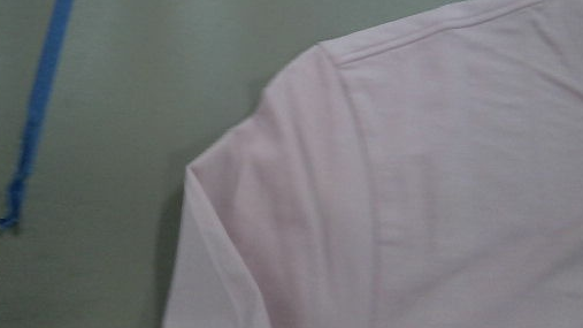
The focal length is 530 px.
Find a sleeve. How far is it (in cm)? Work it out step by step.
Pixel: (271, 267)
Opposite edges: (183, 203), (365, 208)
Size in the image = √((365 - 183)² + (208 - 203)²) = 182 px
True size ≈ 8.3 cm
Distance = focal length · true size / size in the image = 530 · 8.3 / 182 = 24.2 cm
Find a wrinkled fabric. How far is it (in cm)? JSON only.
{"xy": [403, 211], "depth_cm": 24.3}
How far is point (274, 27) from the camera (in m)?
0.282
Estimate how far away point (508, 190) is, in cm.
24.8
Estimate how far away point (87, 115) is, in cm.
26.0
